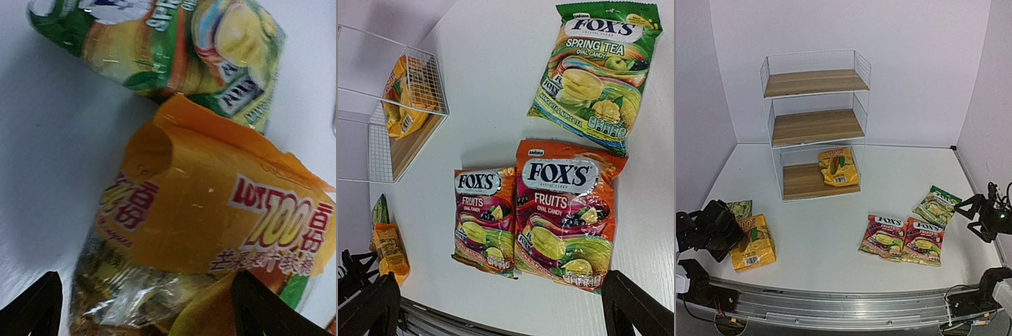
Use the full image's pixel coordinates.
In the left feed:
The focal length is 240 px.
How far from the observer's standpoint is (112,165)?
129mm

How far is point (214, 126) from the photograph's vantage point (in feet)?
0.28

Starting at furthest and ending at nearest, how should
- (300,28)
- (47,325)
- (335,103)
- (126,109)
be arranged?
1. (335,103)
2. (300,28)
3. (126,109)
4. (47,325)

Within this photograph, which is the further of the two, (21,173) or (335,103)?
(335,103)

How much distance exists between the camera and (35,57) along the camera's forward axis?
0.11 metres

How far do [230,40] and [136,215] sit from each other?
10.4 cm

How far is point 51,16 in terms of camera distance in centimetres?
9.1

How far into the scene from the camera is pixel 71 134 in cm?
11.9

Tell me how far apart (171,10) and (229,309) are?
0.467 feet

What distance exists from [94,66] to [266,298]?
0.12 meters

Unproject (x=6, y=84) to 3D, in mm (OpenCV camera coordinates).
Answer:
(-86, -45, 102)

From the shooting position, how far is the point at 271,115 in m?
0.18

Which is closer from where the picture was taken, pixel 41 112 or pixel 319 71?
pixel 41 112

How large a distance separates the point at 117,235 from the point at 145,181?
2.1cm

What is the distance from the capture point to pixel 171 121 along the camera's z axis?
81 millimetres

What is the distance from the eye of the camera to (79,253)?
0.12 metres

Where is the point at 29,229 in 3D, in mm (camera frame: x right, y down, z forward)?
(-75, 34, 112)
